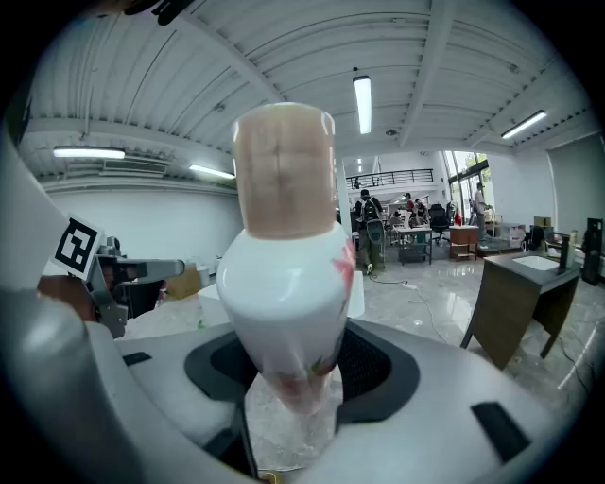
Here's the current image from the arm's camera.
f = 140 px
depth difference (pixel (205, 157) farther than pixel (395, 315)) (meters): 0.8
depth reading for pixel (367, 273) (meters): 2.7
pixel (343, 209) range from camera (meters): 3.3
